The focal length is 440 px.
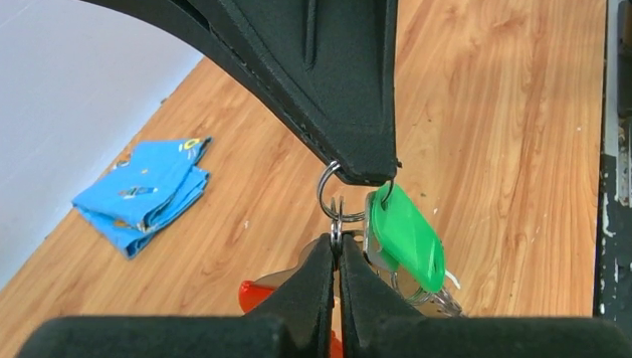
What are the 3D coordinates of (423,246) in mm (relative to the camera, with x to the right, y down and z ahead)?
(35, 22, 140)

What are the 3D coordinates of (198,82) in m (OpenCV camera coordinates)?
(-0.219, -0.180, 0.831)

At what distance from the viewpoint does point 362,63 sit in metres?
0.12

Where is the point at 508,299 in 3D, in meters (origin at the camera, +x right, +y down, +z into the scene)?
(0.153, 0.095, 0.332)

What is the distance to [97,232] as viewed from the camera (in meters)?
0.62

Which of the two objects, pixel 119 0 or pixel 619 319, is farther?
pixel 619 319

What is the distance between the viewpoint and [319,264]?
114 mm

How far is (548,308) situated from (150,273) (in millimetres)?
424

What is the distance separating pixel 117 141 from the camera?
786mm

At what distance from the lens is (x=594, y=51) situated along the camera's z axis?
0.48 metres

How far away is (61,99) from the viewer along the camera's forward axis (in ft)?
2.31

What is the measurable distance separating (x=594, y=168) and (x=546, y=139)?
0.190ft

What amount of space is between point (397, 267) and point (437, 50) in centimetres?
53.0

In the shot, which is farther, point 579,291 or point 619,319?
point 579,291

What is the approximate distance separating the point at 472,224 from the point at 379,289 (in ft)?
1.06

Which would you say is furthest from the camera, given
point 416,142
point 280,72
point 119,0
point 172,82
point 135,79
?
point 172,82

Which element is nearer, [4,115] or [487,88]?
[487,88]

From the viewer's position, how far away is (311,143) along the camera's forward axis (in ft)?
0.39

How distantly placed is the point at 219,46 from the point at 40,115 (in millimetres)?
682

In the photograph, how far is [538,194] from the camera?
1.259ft

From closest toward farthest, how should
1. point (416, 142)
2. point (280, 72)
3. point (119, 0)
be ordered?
point (280, 72)
point (119, 0)
point (416, 142)

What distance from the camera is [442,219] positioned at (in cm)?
40.7

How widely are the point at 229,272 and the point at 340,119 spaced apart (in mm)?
389
